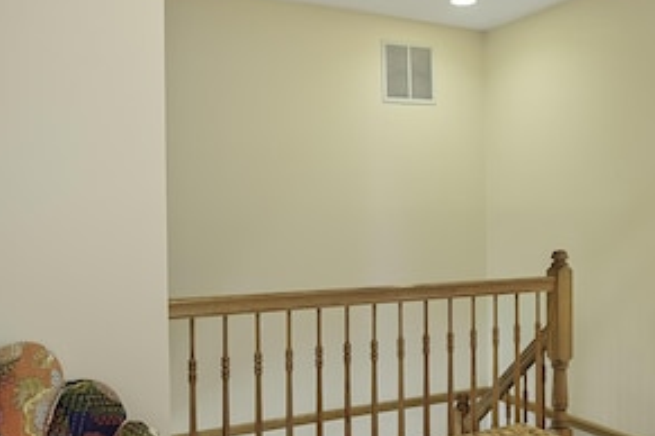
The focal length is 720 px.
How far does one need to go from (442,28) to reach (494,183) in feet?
3.73

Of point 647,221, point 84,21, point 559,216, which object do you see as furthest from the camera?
point 559,216

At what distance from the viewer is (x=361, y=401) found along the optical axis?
177 inches

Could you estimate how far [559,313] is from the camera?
2.93m

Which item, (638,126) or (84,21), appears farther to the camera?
(638,126)

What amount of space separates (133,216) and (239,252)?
2165mm

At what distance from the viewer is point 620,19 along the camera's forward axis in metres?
3.83

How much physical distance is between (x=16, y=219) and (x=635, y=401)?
323cm

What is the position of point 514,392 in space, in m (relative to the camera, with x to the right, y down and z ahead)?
(0.93, 0.86, 3.49)

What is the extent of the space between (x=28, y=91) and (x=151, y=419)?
1.00 metres

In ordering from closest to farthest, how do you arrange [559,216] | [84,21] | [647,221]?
[84,21]
[647,221]
[559,216]

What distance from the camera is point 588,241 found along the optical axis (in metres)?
4.14

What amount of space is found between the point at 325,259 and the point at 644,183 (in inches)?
76.6

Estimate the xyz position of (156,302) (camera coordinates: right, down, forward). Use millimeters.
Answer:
(-498, 249, 2184)

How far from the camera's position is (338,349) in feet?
14.7

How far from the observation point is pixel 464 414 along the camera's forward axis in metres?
3.94

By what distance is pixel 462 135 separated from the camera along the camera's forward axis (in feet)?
16.3

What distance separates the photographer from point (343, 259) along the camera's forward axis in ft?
15.0

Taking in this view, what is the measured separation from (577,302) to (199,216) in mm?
2299

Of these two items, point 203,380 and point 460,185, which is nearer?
point 203,380

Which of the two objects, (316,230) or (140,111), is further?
(316,230)

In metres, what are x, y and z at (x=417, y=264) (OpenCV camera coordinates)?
(0.62, 0.31, 4.82)

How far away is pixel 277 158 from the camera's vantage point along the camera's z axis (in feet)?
14.4
